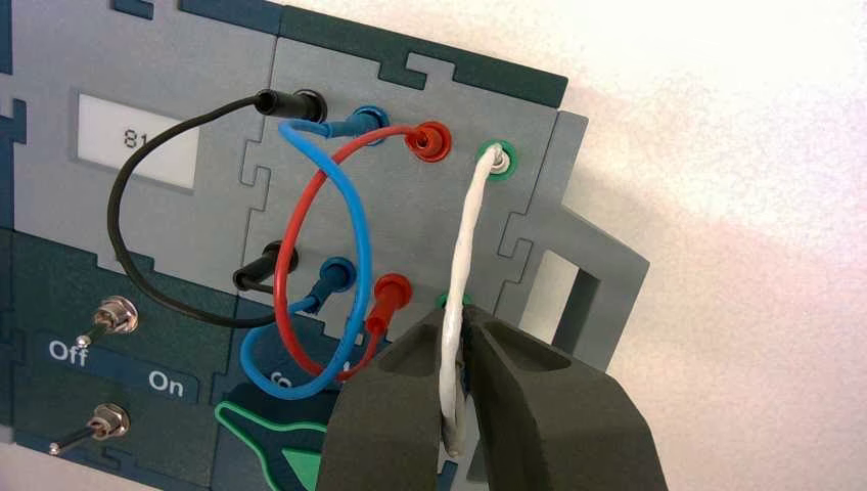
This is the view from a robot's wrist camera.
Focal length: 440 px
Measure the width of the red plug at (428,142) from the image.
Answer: I'd say 0.014 m.
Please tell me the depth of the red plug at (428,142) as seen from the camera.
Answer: Looks like 0.144 m.
